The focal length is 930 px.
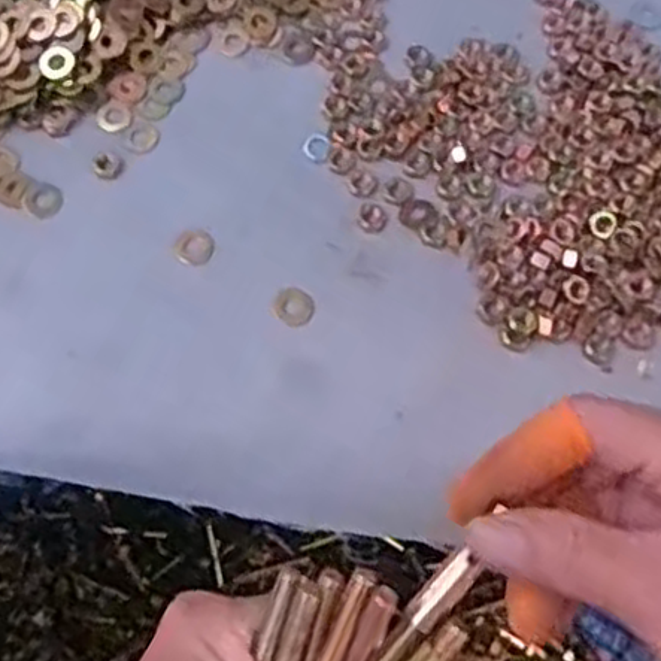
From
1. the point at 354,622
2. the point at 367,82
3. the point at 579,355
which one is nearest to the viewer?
the point at 354,622

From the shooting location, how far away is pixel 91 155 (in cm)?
43.8

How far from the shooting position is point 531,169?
1.447 ft

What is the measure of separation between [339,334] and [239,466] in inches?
2.74

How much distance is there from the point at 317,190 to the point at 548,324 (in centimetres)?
12.1

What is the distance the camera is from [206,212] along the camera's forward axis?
431mm

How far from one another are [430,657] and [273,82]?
27.8 cm

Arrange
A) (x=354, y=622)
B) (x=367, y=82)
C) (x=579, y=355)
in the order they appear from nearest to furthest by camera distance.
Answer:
(x=354, y=622)
(x=579, y=355)
(x=367, y=82)

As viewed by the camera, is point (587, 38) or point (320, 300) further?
point (587, 38)

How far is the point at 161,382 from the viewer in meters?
0.403

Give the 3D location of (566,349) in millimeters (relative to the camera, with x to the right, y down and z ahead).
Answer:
(101, 7, 412)

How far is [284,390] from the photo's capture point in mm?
402

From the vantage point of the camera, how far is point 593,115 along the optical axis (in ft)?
1.483

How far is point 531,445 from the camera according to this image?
29.7 centimetres

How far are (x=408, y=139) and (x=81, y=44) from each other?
0.167 m

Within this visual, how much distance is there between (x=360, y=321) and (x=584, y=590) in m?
0.166

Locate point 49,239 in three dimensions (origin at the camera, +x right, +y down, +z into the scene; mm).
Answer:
(-129, -42, 422)

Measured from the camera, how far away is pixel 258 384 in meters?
0.402

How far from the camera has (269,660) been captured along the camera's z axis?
0.303m

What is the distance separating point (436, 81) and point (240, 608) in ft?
0.880

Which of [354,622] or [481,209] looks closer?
[354,622]

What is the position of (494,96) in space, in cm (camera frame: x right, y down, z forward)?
(8.2, -11.6, 45.4)
